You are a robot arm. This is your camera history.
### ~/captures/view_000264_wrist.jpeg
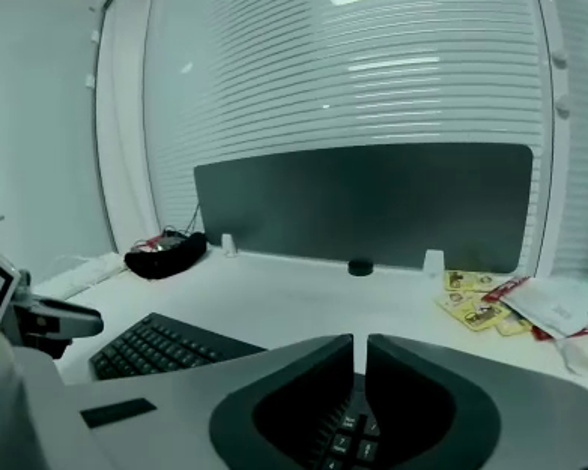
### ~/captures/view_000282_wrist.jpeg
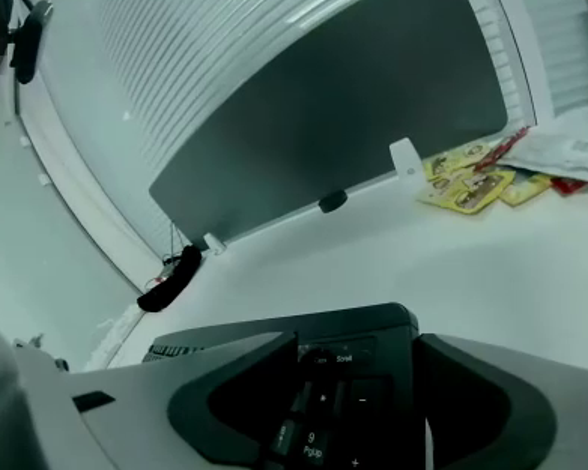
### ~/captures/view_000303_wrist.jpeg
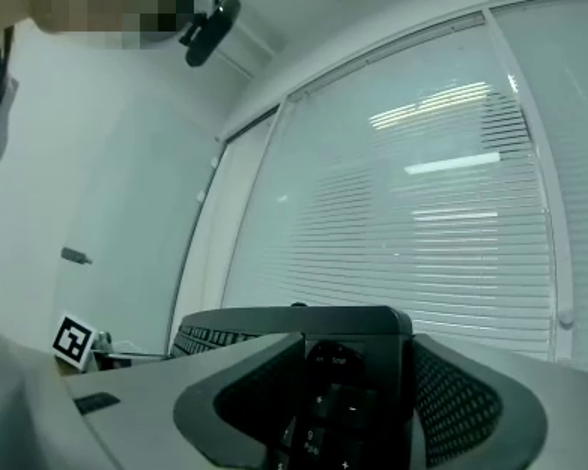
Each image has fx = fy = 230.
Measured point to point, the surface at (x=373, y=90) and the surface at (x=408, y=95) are 21 centimeters apart.
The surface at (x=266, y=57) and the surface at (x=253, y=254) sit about 238 centimeters from each other.
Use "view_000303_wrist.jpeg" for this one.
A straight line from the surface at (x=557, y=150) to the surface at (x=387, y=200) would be 48 centimeters long.
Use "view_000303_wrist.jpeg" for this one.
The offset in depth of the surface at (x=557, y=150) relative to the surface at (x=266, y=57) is -194 centimeters.
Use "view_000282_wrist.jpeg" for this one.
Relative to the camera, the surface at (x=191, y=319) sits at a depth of 40 centimeters.
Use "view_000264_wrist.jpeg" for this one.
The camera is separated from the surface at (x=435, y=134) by 33 centimeters.
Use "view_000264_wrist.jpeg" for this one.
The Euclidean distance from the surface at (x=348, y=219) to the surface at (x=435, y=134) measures 24 centimeters.
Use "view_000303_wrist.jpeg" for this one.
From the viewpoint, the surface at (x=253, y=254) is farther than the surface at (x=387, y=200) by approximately 43 centimeters.
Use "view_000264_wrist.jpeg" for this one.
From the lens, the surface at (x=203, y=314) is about 40 centimeters away.
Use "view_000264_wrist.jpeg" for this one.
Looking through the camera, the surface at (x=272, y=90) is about 49 centimeters away.
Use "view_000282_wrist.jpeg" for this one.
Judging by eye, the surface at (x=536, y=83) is 15 centimeters from the camera.
